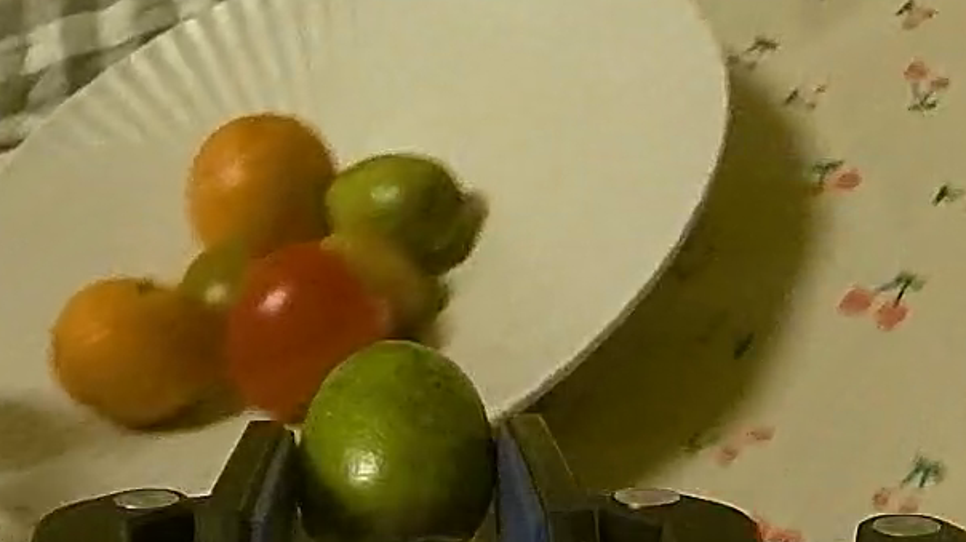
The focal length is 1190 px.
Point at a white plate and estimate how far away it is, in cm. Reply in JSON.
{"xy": [554, 69], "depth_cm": 30.7}
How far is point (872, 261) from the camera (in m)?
0.246
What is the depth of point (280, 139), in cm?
29.9
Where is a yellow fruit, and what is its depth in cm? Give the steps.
Pixel: (136, 350)
Edge pixels: (62, 313), (212, 388)
Size in pixels = sqrt((212 - 62)**2 + (388 - 313)**2) = 168 px
Real size ~ 3.7 cm
Distance = focal length * real size / size in pixels = 1190 * 3.7 / 168 = 26.2 cm
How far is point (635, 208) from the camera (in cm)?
24.5
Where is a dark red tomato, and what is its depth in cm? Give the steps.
Pixel: (304, 307)
Edge pixels: (230, 382), (352, 269)
Size in pixels = sqrt((352 - 230)**2 + (382 - 269)**2) = 166 px
Real size ~ 3.6 cm
Distance = focal length * real size / size in pixels = 1190 * 3.6 / 166 = 25.8 cm
